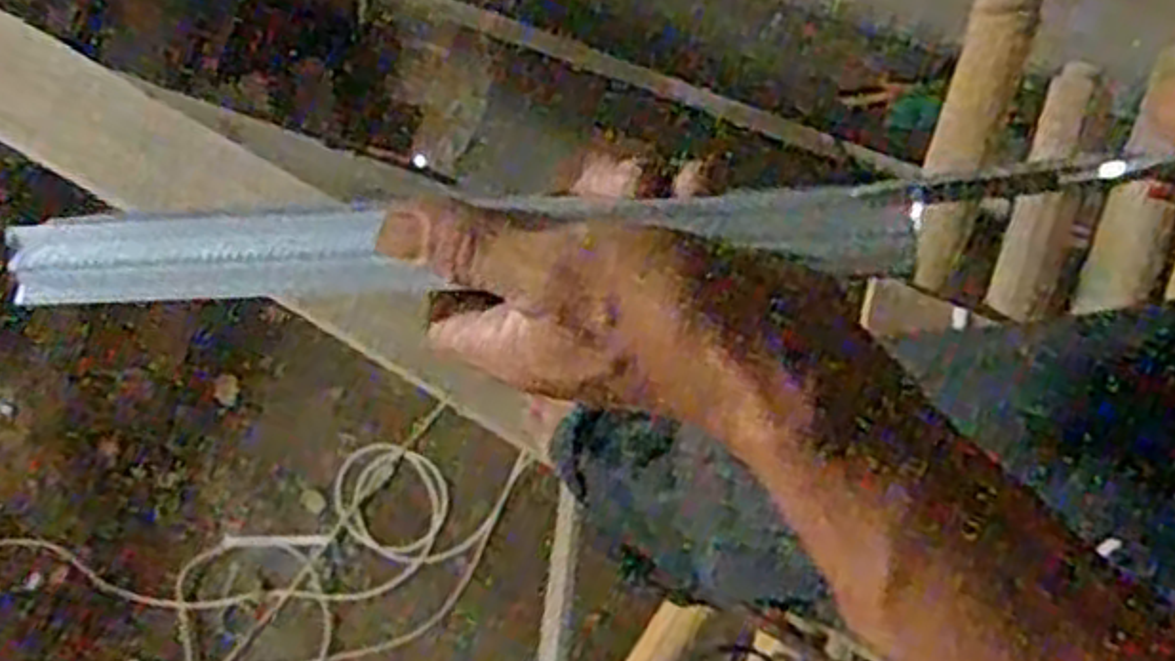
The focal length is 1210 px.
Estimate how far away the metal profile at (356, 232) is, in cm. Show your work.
Endpoints: (5, 266), (913, 226)
Actual size ≈ 28.8 cm
Apparent size = √((913 - 5)² + (266 - 226)²) = 909 px
Depth = focal length · actual size / apparent size = 1210 · 28.8 / 909 = 38.3 cm
